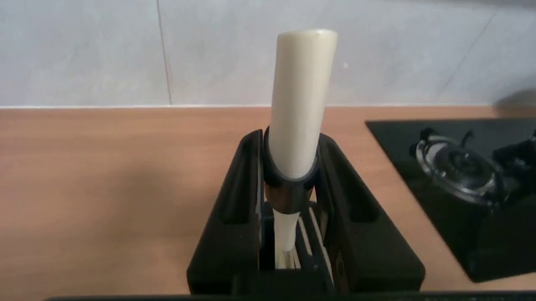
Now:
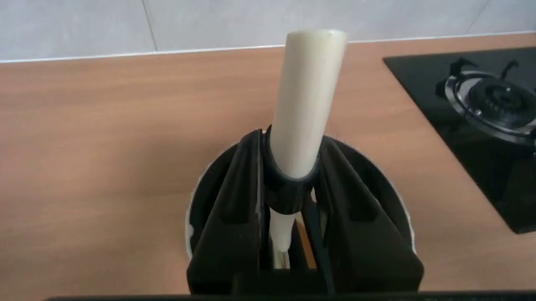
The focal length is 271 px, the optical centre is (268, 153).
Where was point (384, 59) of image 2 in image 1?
[366, 122]
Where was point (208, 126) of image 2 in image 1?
[213, 175]
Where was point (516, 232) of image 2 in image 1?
[473, 281]
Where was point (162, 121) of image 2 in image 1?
[173, 168]
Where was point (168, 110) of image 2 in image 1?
[179, 159]
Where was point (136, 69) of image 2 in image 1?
[150, 119]
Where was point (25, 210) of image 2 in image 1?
[49, 246]
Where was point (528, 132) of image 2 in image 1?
[483, 193]
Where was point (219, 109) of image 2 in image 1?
[223, 160]
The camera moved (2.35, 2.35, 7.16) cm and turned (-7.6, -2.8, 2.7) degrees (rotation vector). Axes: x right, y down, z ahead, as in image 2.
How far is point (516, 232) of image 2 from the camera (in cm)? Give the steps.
Match in image 1: (473, 281)
Lens distortion: too large to triangulate
Depth by eye ≈ 33.7 cm
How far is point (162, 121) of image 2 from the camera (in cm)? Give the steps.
Match in image 1: (173, 168)
Lens distortion: small
Without the rotation = (173, 168) rotated by (7.6, 2.8, -2.7) degrees = (188, 136)
Disparity in x = 188 − 162 = 26 px
Pixels from centre = 188 − 268 = -80 px
Depth = (focal length × move right − pixels from centre × move ahead) / disparity = (271 × 2.35 − (-80) × 7.16) / 26 = (636.85 − (-572.8)) / 26 = 1209.65 / 26 = 46.5 cm
